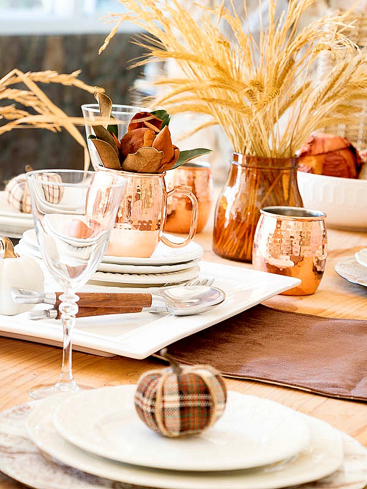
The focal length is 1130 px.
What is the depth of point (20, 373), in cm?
107.8
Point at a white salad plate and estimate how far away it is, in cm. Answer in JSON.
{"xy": [202, 451], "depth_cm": 85.7}
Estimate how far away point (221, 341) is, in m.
1.205
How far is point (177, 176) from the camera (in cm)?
175.1
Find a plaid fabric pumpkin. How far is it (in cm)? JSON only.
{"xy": [181, 399], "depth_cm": 85.8}
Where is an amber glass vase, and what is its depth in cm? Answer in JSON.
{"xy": [251, 199], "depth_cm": 156.3}
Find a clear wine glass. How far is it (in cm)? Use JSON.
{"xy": [73, 241], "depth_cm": 99.9}
